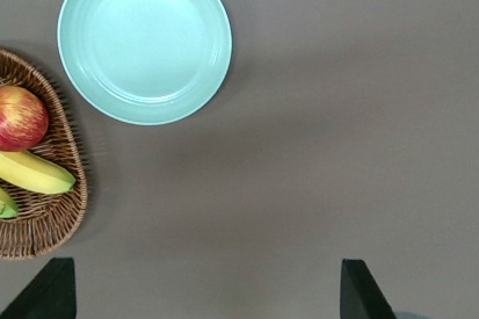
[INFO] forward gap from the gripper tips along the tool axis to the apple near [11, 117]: 320 mm
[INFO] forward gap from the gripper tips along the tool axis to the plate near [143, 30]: 379 mm
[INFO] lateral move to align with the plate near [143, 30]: Left: 102 mm
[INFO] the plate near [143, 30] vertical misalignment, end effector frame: Up: 110 mm
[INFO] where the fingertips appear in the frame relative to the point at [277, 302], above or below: Above
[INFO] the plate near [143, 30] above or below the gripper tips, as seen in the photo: Above
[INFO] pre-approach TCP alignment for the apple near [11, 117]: Left: 235 mm and up: 14 mm
